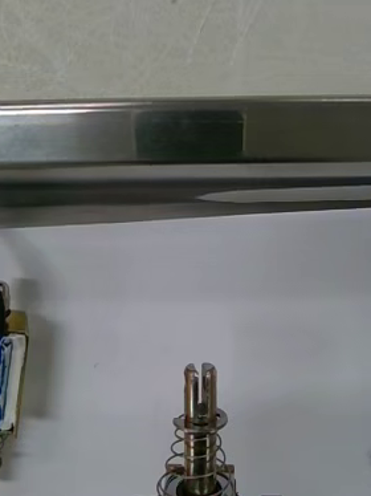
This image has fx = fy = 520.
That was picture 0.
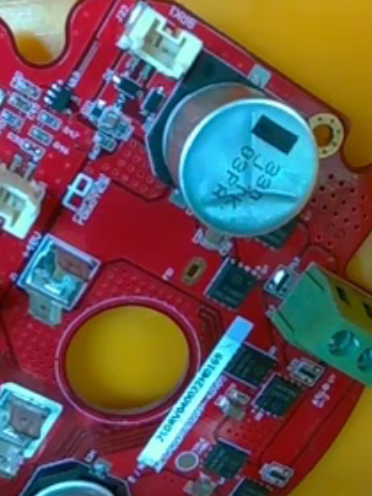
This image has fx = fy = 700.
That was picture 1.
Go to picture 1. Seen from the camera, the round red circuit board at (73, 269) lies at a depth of 8.8 cm.
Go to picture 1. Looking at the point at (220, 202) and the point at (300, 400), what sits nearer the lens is the point at (220, 202).
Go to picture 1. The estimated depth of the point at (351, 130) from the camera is 10.2 cm.
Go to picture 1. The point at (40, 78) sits 8.5 cm from the camera.
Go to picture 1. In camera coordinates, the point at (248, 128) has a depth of 7.6 cm.
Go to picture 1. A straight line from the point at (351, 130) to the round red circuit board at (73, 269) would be 4.5 cm long.
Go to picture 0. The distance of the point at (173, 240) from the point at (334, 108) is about 5.3 cm.
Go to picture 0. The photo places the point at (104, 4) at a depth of 12.5 cm.
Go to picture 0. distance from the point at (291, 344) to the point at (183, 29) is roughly 8.4 cm
